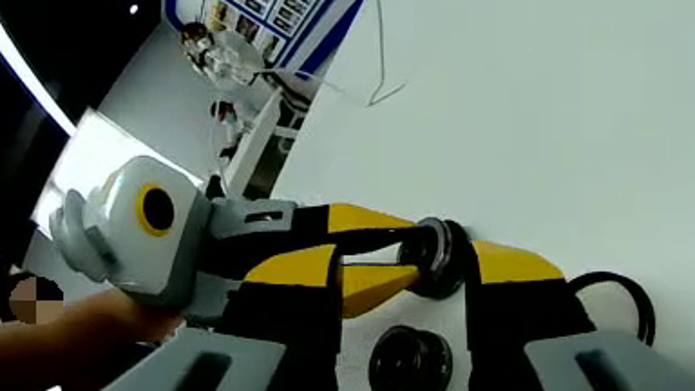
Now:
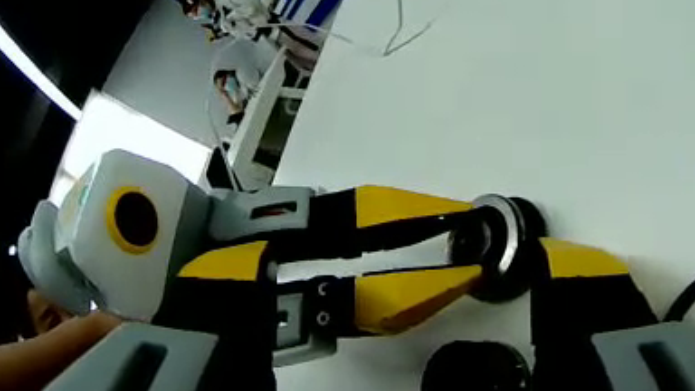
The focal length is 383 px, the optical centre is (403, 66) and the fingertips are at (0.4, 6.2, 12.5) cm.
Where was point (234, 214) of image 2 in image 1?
[231, 217]
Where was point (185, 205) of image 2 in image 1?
[193, 206]
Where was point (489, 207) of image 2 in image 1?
[428, 226]
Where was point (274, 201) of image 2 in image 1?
[265, 210]
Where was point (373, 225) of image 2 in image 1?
[340, 231]
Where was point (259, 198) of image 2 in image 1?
[253, 206]
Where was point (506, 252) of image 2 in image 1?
[436, 257]
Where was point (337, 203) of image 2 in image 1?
[314, 214]
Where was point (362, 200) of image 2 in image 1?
[334, 213]
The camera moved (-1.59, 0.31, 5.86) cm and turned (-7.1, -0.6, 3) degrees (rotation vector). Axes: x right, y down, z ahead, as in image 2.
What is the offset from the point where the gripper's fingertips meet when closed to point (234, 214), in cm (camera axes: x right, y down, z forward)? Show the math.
Match in image 1: (231, 217)
Lens distortion: too large to triangulate
Depth ~ 16.4 cm
Right of the camera ~ -8.3 cm
Down from the camera ~ 7.3 cm
Offset = (right, down, depth) - fingertips = (-8.3, 7.3, 16.4) - (0.4, 6.2, 12.5) = (-8.7, 1.1, 3.9) cm
Between the fingers? no
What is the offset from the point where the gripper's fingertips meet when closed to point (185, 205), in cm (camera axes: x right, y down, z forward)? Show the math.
Match in image 1: (193, 206)
Lens distortion: too large to triangulate
Depth ~ 14.4 cm
Right of the camera ~ -9.8 cm
Down from the camera ~ 6.3 cm
Offset = (right, down, depth) - fingertips = (-9.8, 6.3, 14.4) - (0.4, 6.2, 12.5) = (-10.2, 0.1, 1.9) cm
Between the fingers? no
